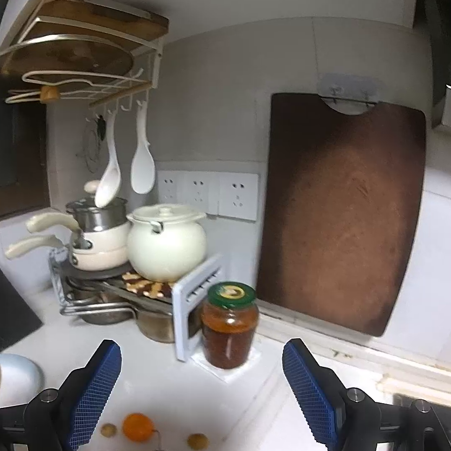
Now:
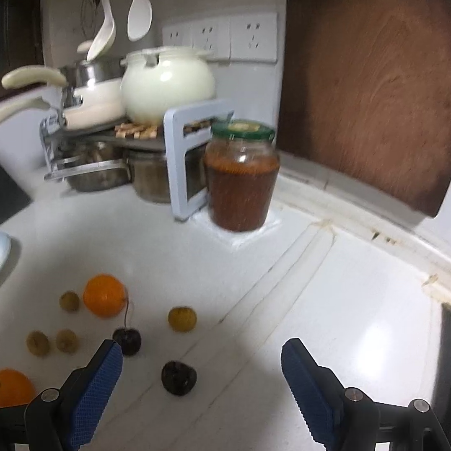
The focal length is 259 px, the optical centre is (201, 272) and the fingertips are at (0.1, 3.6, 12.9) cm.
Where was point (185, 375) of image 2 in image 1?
out of view
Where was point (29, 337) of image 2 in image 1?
out of view
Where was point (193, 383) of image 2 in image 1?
out of view
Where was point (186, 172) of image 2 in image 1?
[188, 327]
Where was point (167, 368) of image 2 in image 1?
out of view
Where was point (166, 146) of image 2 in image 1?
[173, 311]
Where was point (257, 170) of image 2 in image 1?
[243, 328]
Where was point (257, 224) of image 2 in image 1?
[243, 362]
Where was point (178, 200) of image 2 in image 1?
[182, 349]
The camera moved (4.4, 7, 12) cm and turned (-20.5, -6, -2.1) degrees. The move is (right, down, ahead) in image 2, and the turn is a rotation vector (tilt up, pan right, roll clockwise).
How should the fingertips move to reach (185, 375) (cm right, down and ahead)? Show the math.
Same point in image 1: out of view, so can't triangulate
Depth ≈ 19.8 cm
Right of the camera ≈ -1.3 cm
Down from the camera ≈ 8.3 cm
From the fingertips = (right, down, depth) − fingertips = (-1.3, 8.3, 19.8) − (0.1, 3.6, 12.9) = (-1.4, 4.7, 6.9) cm
If I closed now, would that point be between the fingertips? no
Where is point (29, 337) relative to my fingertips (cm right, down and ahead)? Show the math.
Same point in image 1: out of view, so can't triangulate
Depth ≈ 21.7 cm
Right of the camera ≈ -17.6 cm
Down from the camera ≈ 6.7 cm
From the fingertips = (right, down, depth) − fingertips = (-17.6, 6.7, 21.7) − (0.1, 3.6, 12.9) = (-17.7, 3.1, 8.8) cm
If I closed now, would that point be between the fingertips? no
